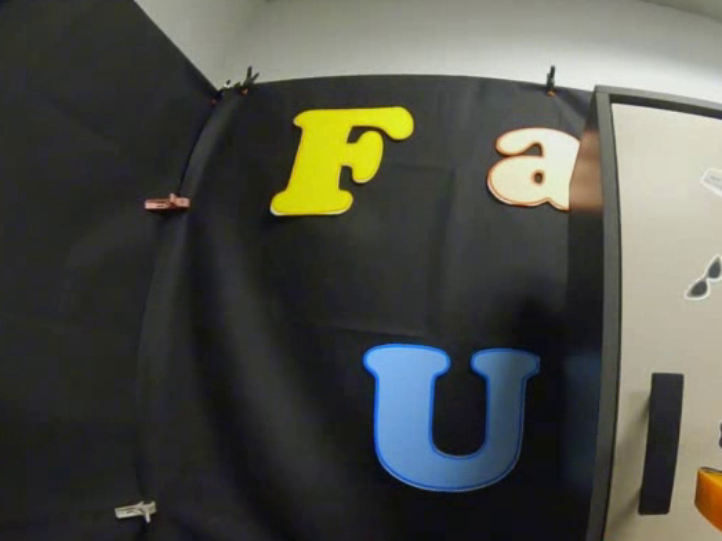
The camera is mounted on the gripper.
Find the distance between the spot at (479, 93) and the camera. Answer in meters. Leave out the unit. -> 0.990
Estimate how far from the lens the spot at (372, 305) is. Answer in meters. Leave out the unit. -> 0.847
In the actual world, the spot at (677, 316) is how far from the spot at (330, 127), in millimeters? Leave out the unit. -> 852
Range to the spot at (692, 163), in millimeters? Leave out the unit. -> 376
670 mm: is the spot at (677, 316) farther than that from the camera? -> no
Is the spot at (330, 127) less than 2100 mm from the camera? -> yes
